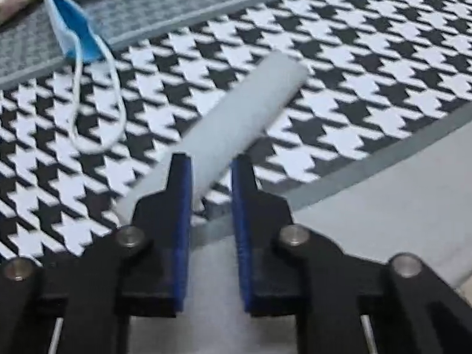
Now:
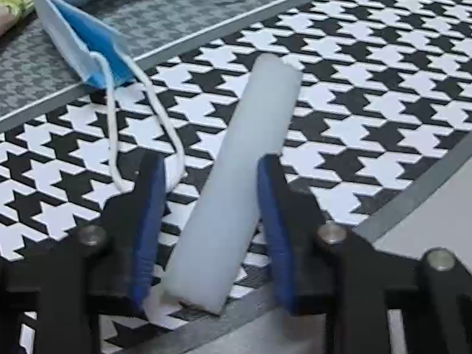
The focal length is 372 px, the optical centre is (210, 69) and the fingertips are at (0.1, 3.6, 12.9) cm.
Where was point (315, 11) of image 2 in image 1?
[282, 7]
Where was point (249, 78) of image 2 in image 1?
[200, 64]
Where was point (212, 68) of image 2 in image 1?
[173, 52]
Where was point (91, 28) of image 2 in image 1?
[72, 13]
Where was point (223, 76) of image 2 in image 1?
[179, 60]
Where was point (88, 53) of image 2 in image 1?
[66, 33]
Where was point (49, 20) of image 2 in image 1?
[46, 2]
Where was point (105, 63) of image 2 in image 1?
[77, 42]
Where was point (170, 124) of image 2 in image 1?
[121, 95]
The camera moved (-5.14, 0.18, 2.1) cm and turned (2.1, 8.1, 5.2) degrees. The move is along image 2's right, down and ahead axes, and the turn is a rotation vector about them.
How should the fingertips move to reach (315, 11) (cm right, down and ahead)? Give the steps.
In image 1: (282, 7)
Lens distortion: small
Corrected for the turn = (282, 7) rotated by (-2.1, -8.1, -5.2) degrees = (223, 18)
Parallax in x = 223 − 315 = -92 px
Pixels from centre = 223 − 210 = 13 px
Depth = (focal length × move right − pixels from centre × move ahead) / parallax = (372 × (-5.14) − 13 × 2.1) / (-92) = (-1912.08 − 27.3) / (-92) = -1939.38 / (-92) = 21.1 cm
Right of the camera ≈ 6.2 cm
Down from the camera ≈ -3.4 cm
From the fingertips = (right, down, depth) − fingertips = (6.2, -3.4, 21.1) − (0.1, 3.6, 12.9) = (6.1, -7.0, 8.2) cm
Between the fingers? no
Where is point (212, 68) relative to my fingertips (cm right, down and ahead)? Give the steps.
In image 1: (173, 52)
Lens distortion: small
Corrected for the turn = (173, 52) rotated by (-2.1, -8.1, -5.2) degrees = (118, 71)
Parallax in x = 118 − 212 = -94 px
Pixels from centre = 118 − 210 = -92 px
Depth = (focal length × move right − pixels from centre × move ahead) / parallax = (372 × (-5.14) − (-92) × 2.1) / (-94) = (-1912.08 − (-193.2)) / (-94) = -1718.88 / (-94) = 18.3 cm
Right of the camera = (x − centre x) × depth / focal length = (212 − 210) × 18.3 / 372 = 0.1 cm
Down from the camera = (y − centre y) × depth / focal length = (68 − 69) × 18.3 / 372 = 0.0 cm
From the fingertips = (right, down, depth) − fingertips = (0.1, 0.0, 18.3) − (0.1, 3.6, 12.9) = (0.0, -3.6, 5.4) cm
Between the fingers? no
